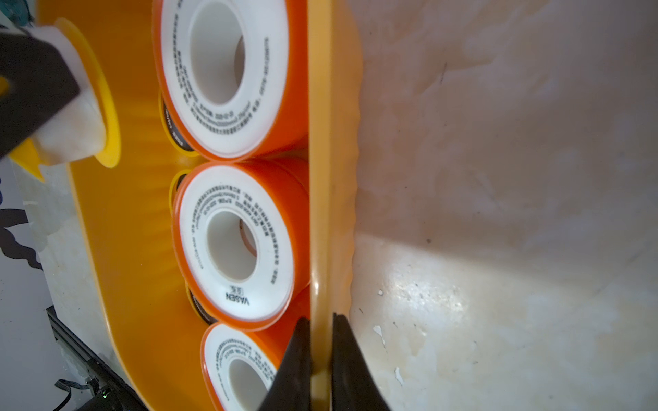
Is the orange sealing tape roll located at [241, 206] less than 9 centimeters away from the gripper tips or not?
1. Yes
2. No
1.
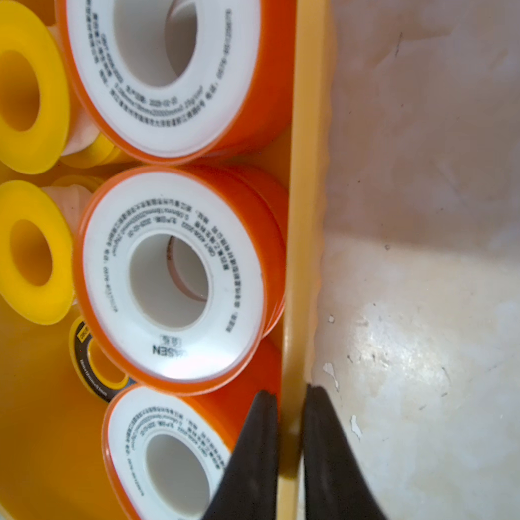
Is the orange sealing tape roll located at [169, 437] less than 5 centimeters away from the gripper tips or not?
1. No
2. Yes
1.
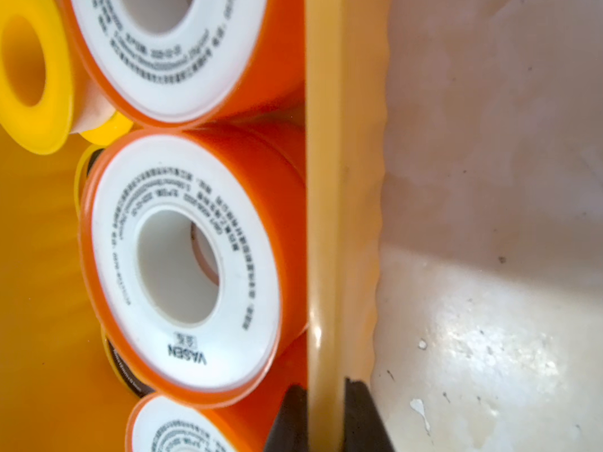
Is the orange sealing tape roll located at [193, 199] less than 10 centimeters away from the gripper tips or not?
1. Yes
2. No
1.
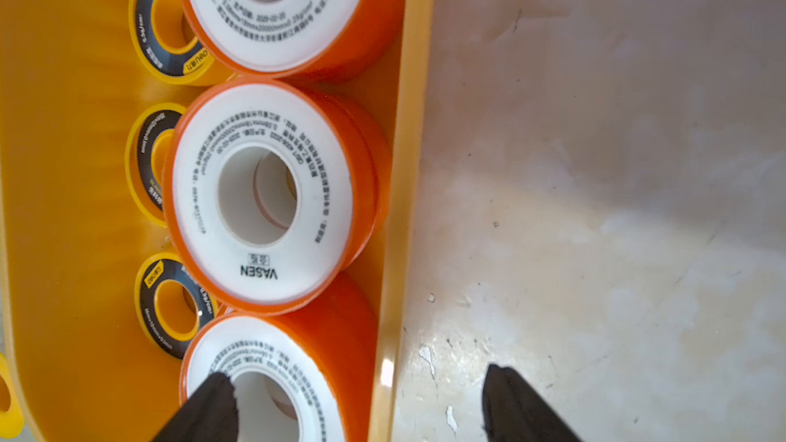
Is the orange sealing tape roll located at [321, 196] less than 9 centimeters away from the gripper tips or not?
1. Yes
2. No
1.
